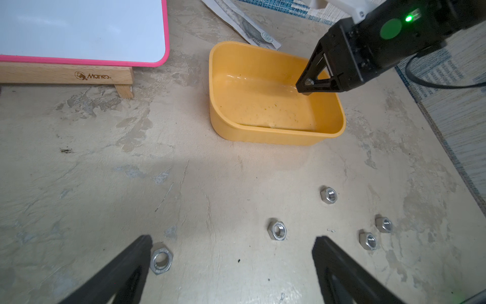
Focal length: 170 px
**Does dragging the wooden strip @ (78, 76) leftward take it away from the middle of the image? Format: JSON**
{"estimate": "yes"}

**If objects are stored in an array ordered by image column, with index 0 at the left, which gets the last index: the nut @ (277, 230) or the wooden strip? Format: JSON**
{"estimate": "the nut"}

